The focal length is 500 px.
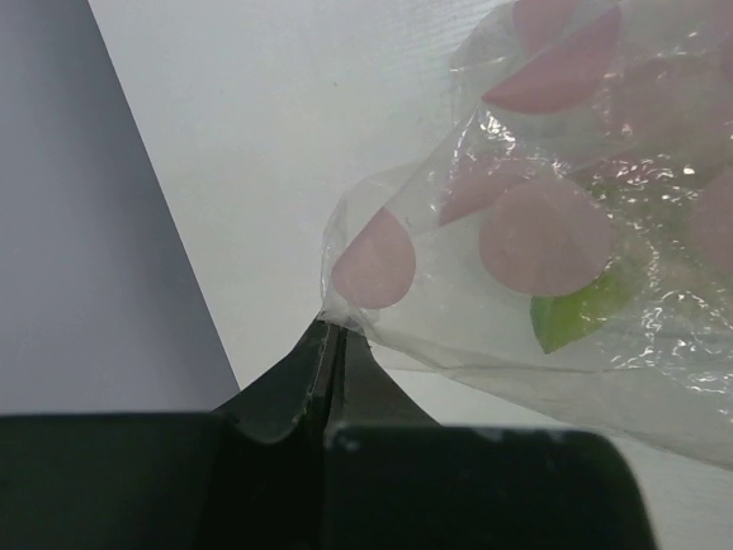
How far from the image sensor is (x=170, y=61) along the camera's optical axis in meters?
0.267

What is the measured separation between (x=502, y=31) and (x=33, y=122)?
245mm

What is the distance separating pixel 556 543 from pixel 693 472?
10.03 inches

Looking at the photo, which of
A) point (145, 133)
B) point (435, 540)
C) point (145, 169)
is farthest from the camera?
point (145, 169)

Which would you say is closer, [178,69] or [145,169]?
[178,69]

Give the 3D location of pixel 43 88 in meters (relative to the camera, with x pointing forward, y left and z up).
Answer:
(0.265, 0.180, 0.104)

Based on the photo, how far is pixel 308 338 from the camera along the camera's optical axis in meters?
0.117

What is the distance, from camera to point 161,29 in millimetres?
262

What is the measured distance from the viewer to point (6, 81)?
249 millimetres

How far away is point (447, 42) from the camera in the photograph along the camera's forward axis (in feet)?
0.664

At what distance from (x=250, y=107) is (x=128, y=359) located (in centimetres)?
17.5

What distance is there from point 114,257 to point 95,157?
0.062m

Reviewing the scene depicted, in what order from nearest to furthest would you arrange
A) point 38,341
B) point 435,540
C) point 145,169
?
point 435,540 < point 38,341 < point 145,169

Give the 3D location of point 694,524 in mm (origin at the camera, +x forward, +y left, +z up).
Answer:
(237, -157, -119)

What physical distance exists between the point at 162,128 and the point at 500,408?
25.3 cm

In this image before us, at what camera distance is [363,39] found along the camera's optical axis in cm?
21.7

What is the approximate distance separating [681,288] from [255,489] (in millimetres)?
196

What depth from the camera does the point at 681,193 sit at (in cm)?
18.1

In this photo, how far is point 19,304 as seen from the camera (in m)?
0.248

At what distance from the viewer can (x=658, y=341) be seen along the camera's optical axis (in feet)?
0.665

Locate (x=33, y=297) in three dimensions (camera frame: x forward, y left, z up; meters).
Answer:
(0.254, 0.177, -0.012)

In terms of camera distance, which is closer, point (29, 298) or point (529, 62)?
point (529, 62)

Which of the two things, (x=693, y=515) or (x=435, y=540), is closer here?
(x=435, y=540)
